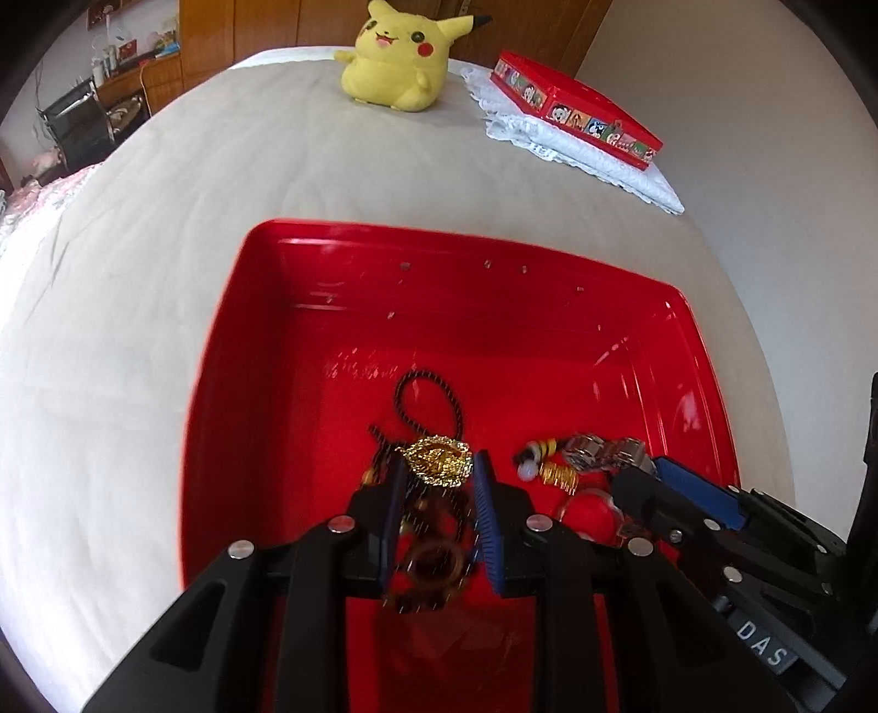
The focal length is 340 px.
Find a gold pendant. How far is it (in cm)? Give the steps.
Location: (437, 459)
Endpoints: (435, 436), (435, 485)
Span in the image = 485 - 436 = 49 px
Physical span ≈ 1.9 cm
Distance from the camera = focal length * physical span / span in the image = 340 * 1.9 / 49 = 13.2 cm
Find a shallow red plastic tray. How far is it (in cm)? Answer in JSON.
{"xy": [547, 343], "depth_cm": 21.0}
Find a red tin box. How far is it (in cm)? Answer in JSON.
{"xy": [544, 92], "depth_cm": 31.6}
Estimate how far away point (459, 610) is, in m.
0.134
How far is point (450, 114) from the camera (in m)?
0.347
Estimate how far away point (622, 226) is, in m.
0.317
